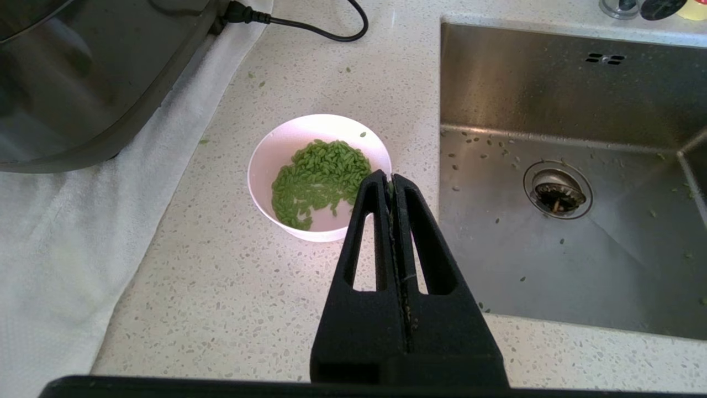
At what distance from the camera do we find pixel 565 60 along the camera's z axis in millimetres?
511

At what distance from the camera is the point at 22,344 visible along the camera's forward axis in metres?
0.27

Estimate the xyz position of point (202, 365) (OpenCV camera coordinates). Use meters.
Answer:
(-0.116, 0.126, 0.268)

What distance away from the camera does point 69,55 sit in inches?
8.99

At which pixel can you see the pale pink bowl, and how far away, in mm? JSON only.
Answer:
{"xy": [276, 161], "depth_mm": 328}

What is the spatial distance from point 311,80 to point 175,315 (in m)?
0.28

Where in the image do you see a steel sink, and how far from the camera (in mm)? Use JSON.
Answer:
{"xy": [574, 166], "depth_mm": 629}

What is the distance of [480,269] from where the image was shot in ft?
1.76

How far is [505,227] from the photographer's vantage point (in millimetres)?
573

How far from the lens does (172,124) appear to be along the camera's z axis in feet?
1.22

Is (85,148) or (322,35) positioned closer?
(85,148)

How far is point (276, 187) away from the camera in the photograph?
325 mm

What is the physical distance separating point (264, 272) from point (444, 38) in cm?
40.5

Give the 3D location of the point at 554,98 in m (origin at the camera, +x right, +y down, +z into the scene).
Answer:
(0.321, -0.164, 0.568)

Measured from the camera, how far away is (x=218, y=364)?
0.27 m

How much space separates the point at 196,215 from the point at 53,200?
0.13m

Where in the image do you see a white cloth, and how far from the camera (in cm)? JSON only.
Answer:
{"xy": [72, 221], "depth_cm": 31.4}

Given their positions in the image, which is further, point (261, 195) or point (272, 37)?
point (272, 37)

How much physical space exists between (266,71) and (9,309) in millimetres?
325
